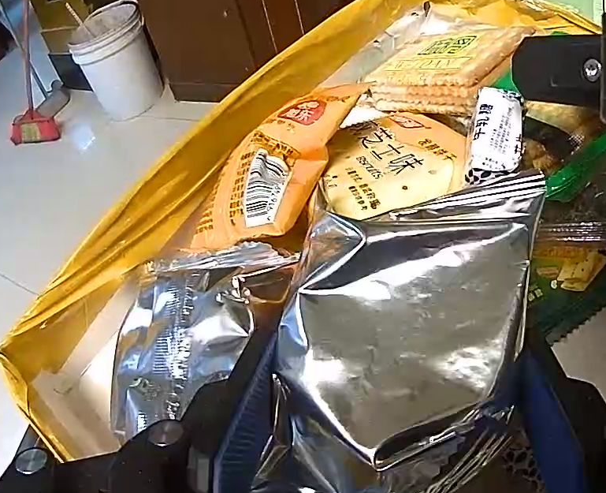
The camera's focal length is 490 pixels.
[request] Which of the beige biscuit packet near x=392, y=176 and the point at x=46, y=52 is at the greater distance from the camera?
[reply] The point at x=46, y=52 sits farther back.
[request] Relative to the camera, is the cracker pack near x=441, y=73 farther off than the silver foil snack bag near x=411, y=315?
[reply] Yep.
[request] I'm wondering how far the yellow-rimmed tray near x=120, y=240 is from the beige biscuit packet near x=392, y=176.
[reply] Roughly 4.0 inches.
